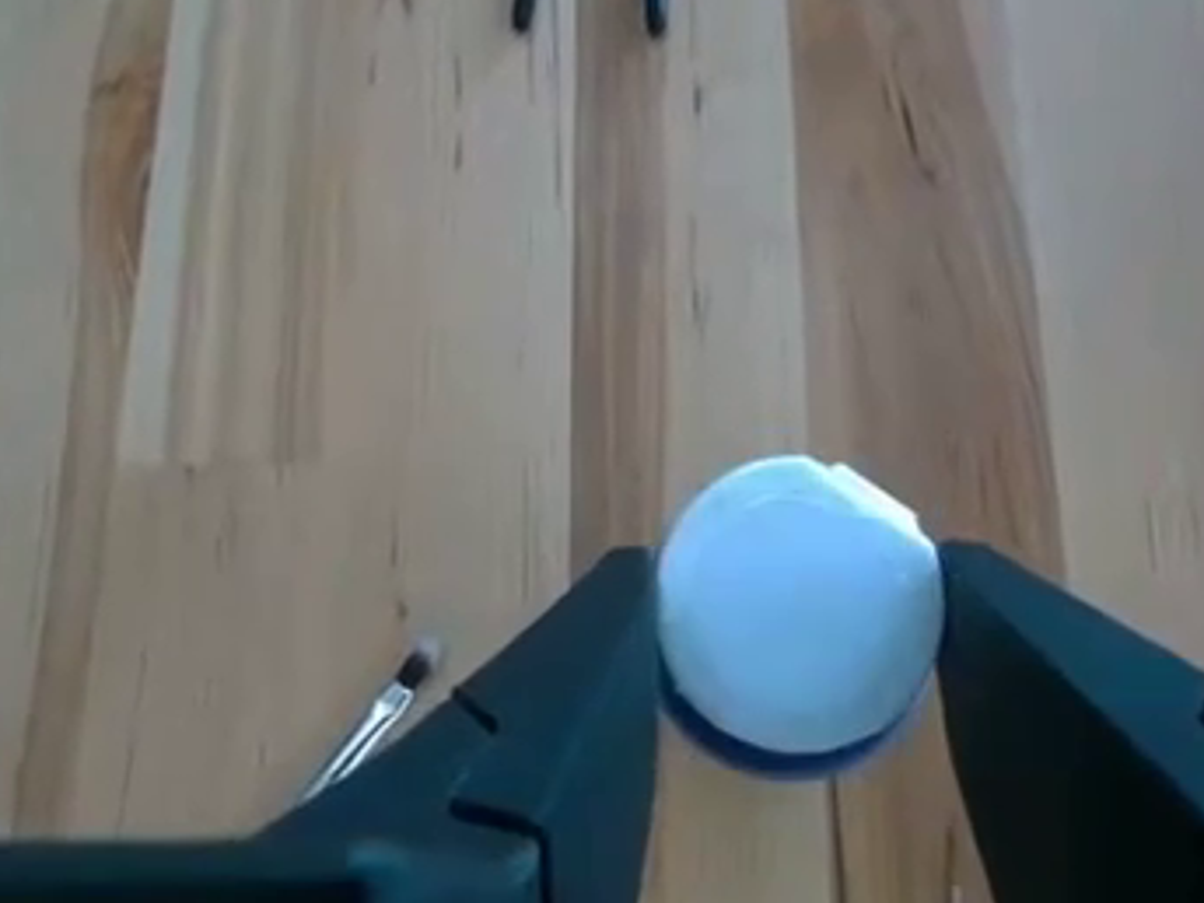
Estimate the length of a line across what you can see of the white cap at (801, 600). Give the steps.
Real size ≈ 2.6 cm
Endpoints: (801, 460), (801, 754)
Size in the image = 754 - 460 = 294 px
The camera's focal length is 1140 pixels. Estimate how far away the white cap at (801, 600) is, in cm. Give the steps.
Distance = focal length * real size / size in the image = 1140 * 2.6 / 294 = 10.1 cm
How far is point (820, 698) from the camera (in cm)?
9.9
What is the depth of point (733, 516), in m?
0.103
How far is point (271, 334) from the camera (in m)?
0.220
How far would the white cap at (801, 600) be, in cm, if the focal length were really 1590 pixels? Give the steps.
Distance = focal length * real size / size in the image = 1590 * 2.6 / 294 = 14.1 cm
